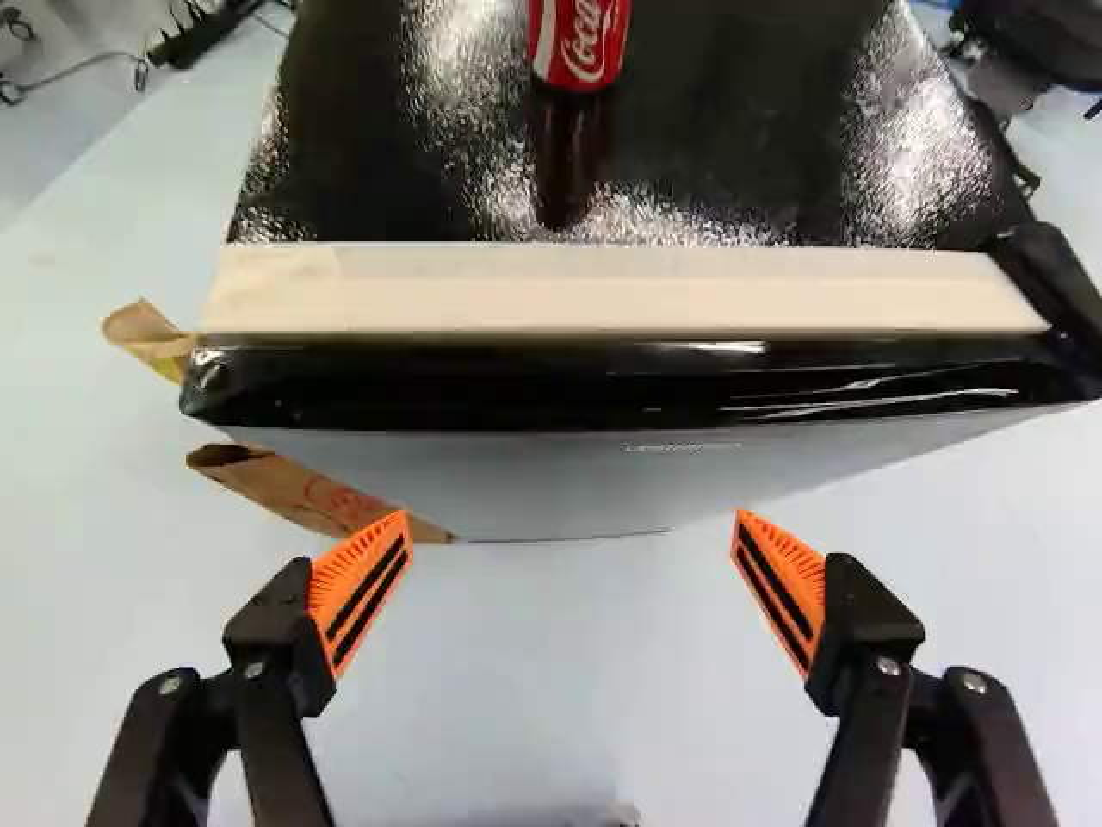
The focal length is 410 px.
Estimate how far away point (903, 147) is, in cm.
25.8
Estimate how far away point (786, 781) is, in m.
0.815
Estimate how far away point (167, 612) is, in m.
0.830
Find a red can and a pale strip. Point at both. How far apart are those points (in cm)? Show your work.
Red can: pixel (575, 35), depth ≈ 22.1 cm
Pale strip: pixel (281, 288), depth ≈ 18.8 cm
Gap in the image plane ≈ 20.4 cm
Depth gap = 22.1 - 18.8 = 3.3 cm
Distance = √(gap in the image plane² + depth gap²) = √(20.4² + 3.3²) = 20.7 cm
